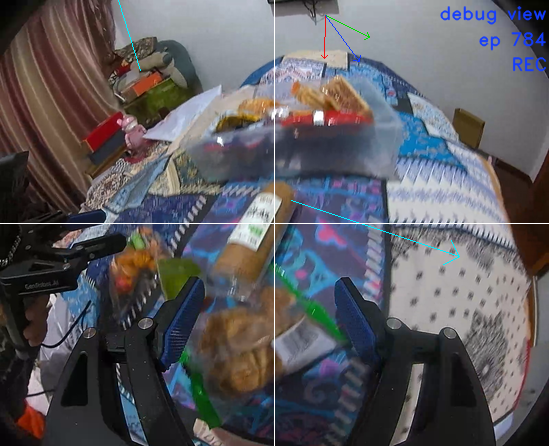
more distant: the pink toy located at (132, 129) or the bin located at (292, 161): pink toy
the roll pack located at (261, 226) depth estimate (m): 0.164
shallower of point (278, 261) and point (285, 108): point (278, 261)
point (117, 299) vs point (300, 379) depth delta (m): 0.068
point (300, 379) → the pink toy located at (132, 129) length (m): 1.193
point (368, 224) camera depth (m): 0.186
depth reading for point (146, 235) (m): 0.203
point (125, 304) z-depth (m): 0.178
